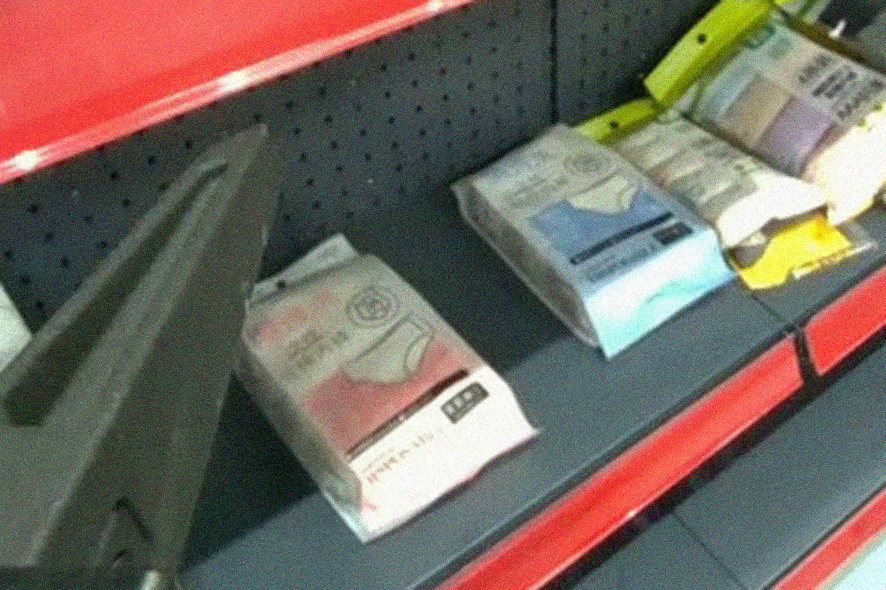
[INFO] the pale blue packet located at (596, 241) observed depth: 65.2 centimetres
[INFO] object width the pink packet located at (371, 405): 13.0 centimetres
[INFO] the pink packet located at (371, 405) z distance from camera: 56.6 centimetres
